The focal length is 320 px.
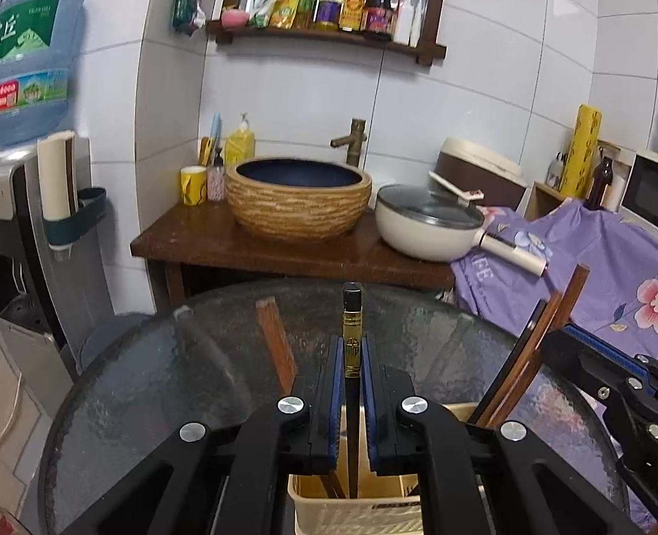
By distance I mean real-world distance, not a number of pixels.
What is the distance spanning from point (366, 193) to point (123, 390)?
26.13 inches

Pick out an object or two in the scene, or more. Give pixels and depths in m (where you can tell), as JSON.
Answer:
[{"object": "black chopstick", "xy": [352, 326], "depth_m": 0.120}, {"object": "water dispenser", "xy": [11, 224]}, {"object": "purple flowered cloth", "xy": [630, 290]}, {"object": "woven basin", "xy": [299, 195], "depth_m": 0.662}, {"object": "cream slotted utensil basket", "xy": [354, 519], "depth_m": 0.166}, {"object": "wooden stand", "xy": [271, 250], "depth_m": 0.724}]

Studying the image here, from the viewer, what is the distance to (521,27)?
0.759 metres

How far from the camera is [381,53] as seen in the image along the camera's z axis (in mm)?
863

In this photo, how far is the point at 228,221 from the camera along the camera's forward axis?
842 mm

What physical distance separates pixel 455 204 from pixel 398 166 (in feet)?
1.147

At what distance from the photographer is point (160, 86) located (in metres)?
0.656

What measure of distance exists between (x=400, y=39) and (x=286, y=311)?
2.782ft

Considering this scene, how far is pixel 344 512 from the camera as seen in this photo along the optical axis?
15.3 centimetres

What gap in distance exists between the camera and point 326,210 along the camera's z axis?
69.7cm

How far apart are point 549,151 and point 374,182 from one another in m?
0.741

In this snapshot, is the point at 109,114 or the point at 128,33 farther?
the point at 109,114

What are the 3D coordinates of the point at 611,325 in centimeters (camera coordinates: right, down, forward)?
(69.4, 15.0, 54.9)

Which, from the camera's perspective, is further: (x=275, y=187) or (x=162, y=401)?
(x=275, y=187)

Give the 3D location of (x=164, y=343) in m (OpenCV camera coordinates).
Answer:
(-0.252, 0.115, 0.431)

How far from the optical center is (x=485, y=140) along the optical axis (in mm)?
996

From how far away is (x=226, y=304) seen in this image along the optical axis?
537mm

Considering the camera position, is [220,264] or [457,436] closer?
[457,436]
